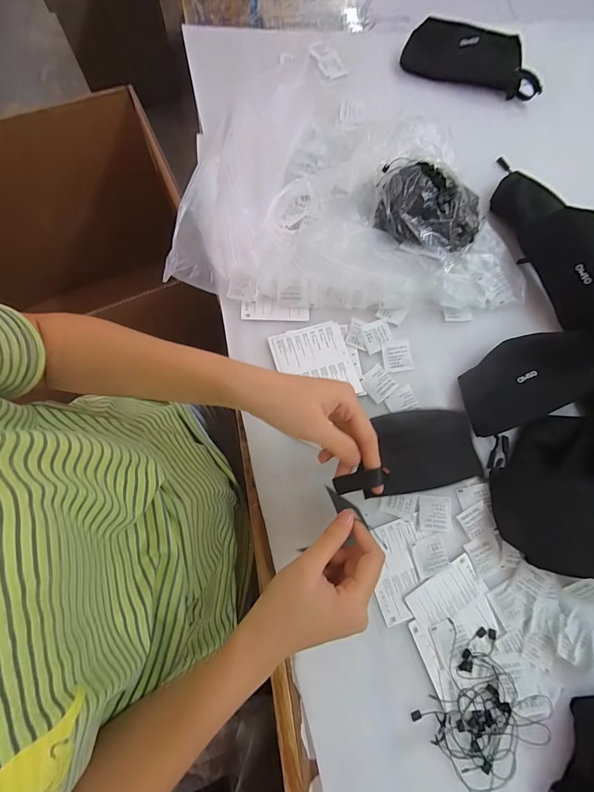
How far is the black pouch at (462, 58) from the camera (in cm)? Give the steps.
Edge pixels: (401, 51), (542, 87)
Real span ≈ 23.8 cm
Span in the image = √((542 − 401)² + (87 − 51)²) = 146 px
Focal length ≈ 360 px
Depth = focal length × real span / span in the image = 360 × 23.8 / 146 = 58.7 cm
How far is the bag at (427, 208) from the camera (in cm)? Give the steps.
Edge pixels: (373, 218), (481, 218)
Real span ≈ 14.6 cm
Span in the image = 481 − 373 = 108 px
Depth = focal length × real span / span in the image = 360 × 14.6 / 108 = 48.7 cm
